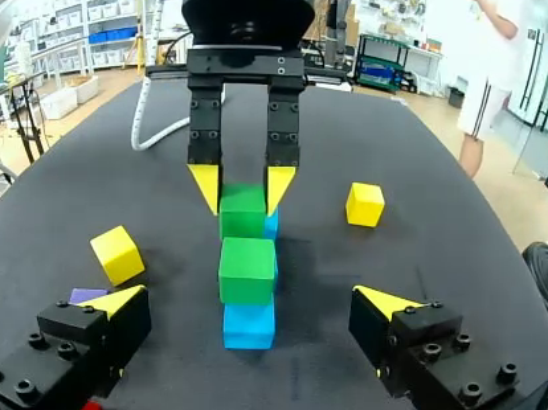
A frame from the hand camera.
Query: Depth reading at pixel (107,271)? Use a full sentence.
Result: The distance from the camera to pixel (107,271) comes out to 176mm.
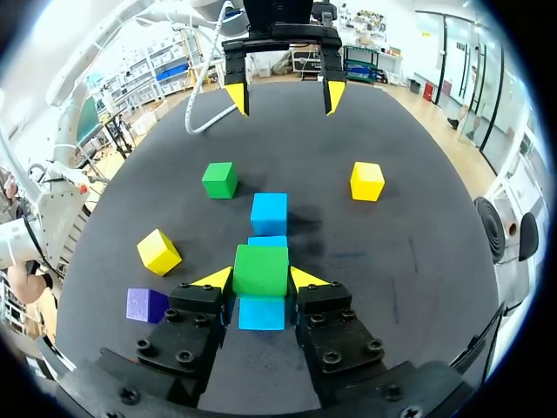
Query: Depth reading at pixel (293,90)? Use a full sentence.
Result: The distance from the camera to pixel (293,90) comes out to 416mm.
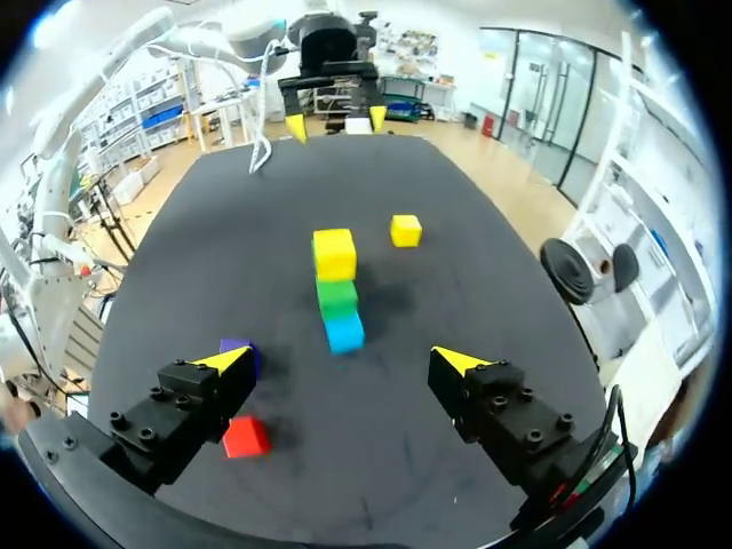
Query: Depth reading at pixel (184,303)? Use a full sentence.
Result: The distance from the camera to pixel (184,303) comes out to 245mm.
